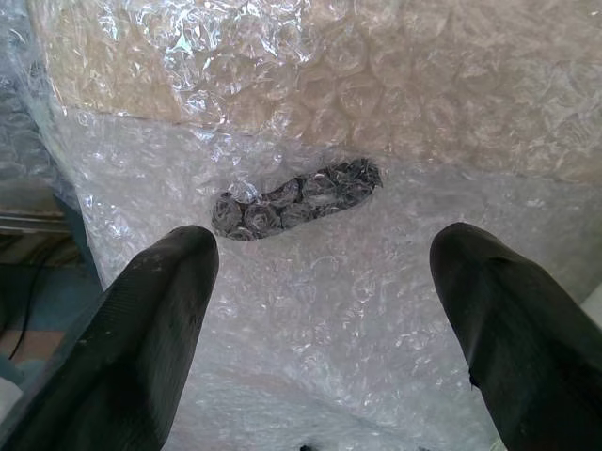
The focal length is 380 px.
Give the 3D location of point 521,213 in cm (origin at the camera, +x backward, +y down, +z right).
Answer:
(-11.8, -0.3, 6.8)

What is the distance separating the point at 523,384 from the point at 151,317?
0.206 ft

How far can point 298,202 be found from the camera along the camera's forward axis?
4.47 inches

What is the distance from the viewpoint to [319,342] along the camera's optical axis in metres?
0.156

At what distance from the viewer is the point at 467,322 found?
81 millimetres

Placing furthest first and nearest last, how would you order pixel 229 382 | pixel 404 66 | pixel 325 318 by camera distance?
pixel 229 382 → pixel 325 318 → pixel 404 66

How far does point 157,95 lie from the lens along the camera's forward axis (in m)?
0.104

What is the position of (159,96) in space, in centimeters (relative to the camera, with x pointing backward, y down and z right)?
(-10.4, -3.5, -4.1)

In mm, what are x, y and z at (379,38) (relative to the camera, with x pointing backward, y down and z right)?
(-91, -45, 18)

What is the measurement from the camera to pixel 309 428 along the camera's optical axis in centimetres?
20.1

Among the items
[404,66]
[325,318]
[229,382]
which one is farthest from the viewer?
[229,382]

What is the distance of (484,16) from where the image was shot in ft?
0.288

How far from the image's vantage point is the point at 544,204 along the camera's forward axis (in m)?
0.115

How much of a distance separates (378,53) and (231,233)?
68 millimetres

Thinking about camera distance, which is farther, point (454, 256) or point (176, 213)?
point (176, 213)

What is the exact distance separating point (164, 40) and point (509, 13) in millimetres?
84

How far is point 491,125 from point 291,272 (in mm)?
79

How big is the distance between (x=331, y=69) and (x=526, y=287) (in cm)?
6.7

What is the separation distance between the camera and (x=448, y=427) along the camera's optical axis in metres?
0.182

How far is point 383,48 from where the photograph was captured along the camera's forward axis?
9.2 centimetres

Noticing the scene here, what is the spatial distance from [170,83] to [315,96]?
0.128 ft

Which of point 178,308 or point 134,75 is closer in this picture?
point 178,308

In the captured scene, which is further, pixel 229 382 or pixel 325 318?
pixel 229 382
